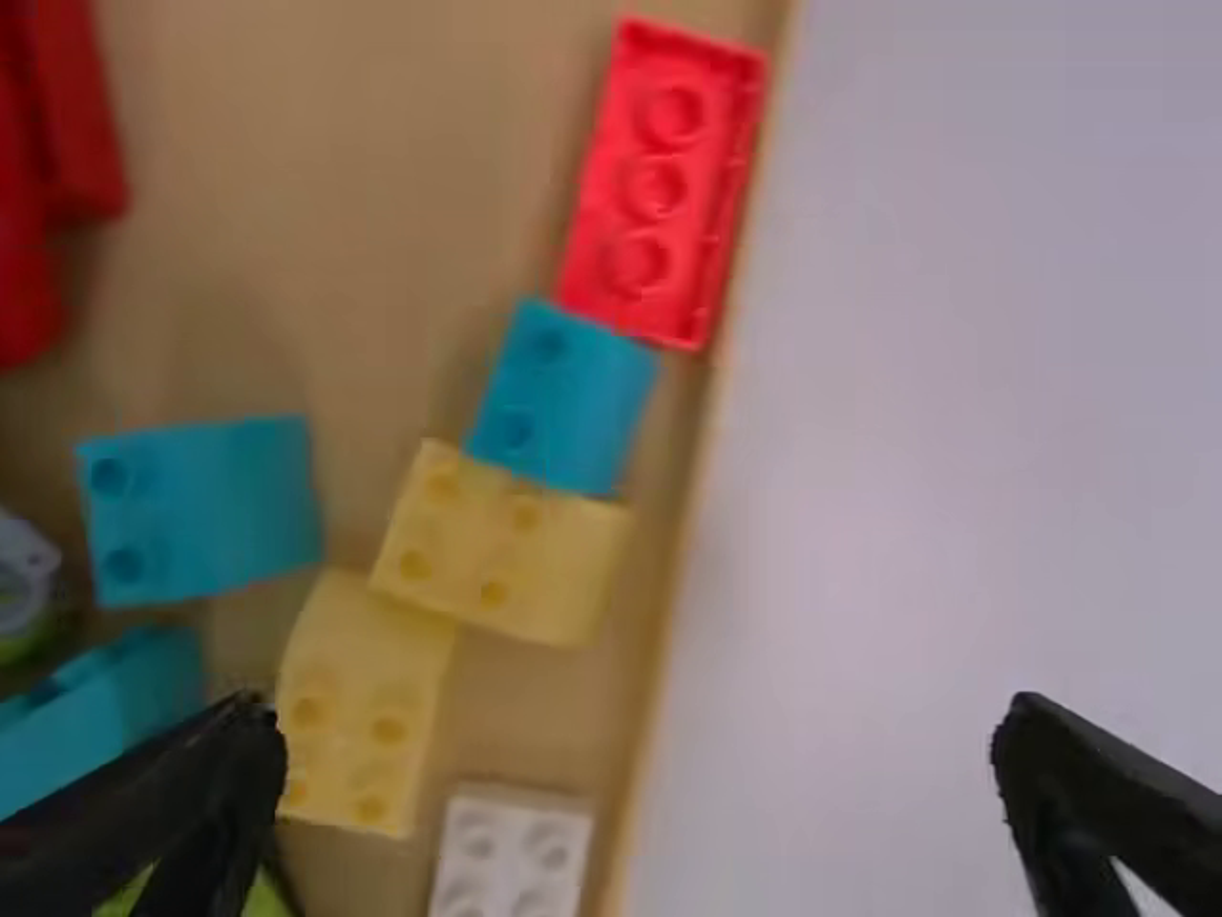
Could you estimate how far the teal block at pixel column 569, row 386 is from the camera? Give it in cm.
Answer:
around 14.4 centimetres
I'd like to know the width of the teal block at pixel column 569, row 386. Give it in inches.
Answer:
around 1.3 inches
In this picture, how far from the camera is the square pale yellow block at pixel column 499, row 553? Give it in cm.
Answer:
around 15.3 centimetres
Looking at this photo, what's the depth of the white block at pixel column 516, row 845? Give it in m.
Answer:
around 0.165 metres
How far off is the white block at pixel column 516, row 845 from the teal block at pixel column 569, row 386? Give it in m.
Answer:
around 0.103 metres
